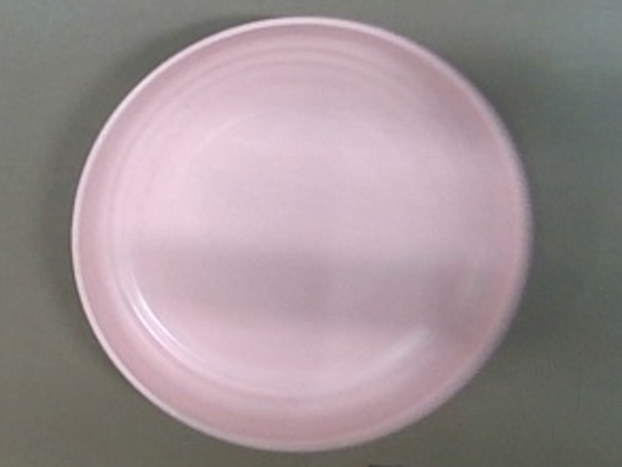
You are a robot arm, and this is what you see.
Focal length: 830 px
For this image, determine the depth of the pink plate at (301, 233). A rough figure will do.

About 0.39 metres.

What distance separates pixel (367, 39) from the camera? A rough figure will do.

The camera is 0.36 metres from pixel (367, 39).

Please report the distance between the lens and pixel (192, 180). A rough figure will do.

Maybe 0.37 metres.

